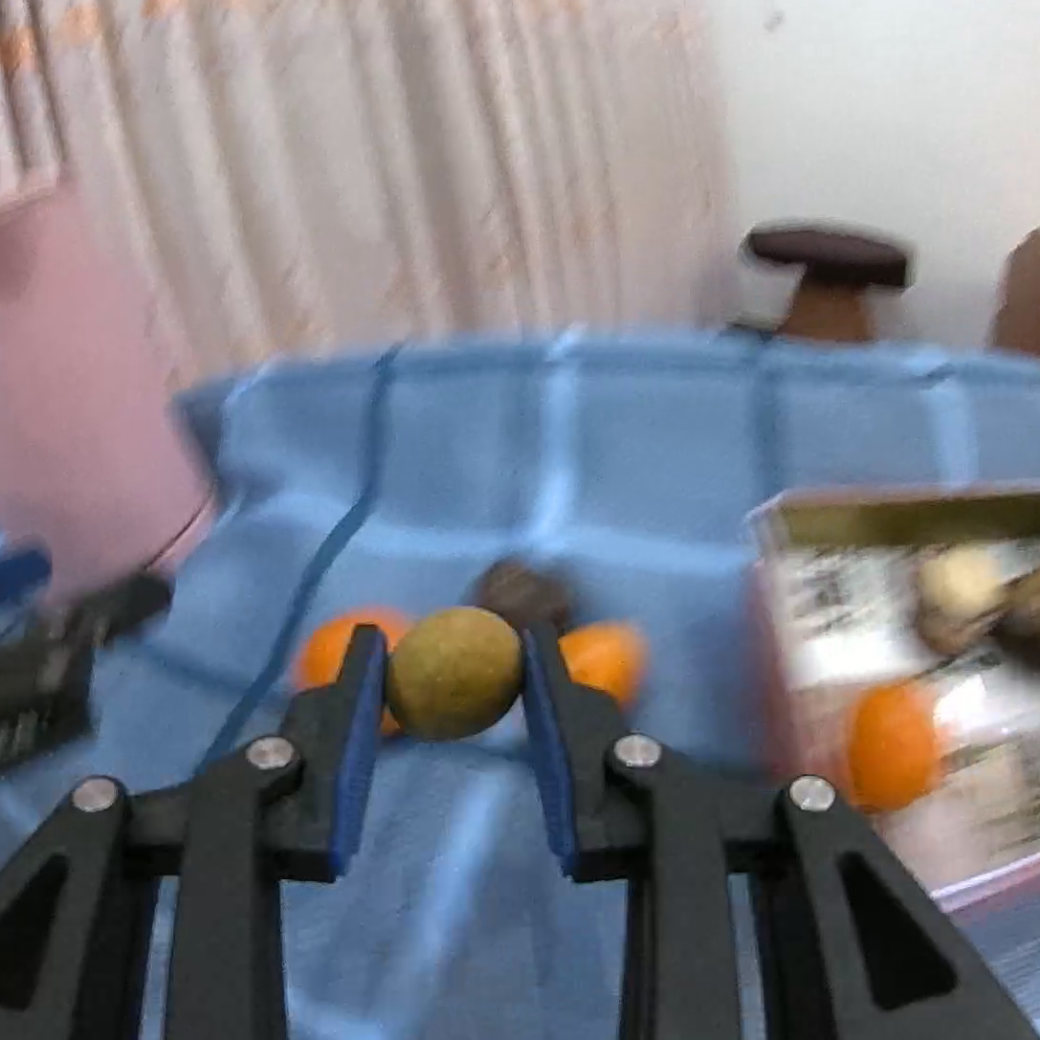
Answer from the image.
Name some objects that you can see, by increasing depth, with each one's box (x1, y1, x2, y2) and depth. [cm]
1. orange fruit: [846, 682, 941, 810]; 11.3 cm
2. orange fruit: [559, 622, 647, 709]; 17.1 cm
3. orange fruit: [294, 607, 411, 736]; 18.8 cm
4. dark brown object: [470, 557, 575, 635]; 21.2 cm
5. brown stool: [743, 226, 913, 343]; 157.4 cm

